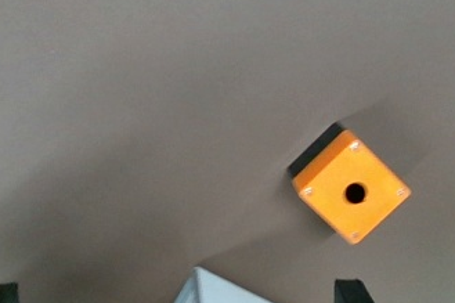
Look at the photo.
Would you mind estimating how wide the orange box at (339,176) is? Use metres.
0.096
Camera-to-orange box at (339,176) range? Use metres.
0.479
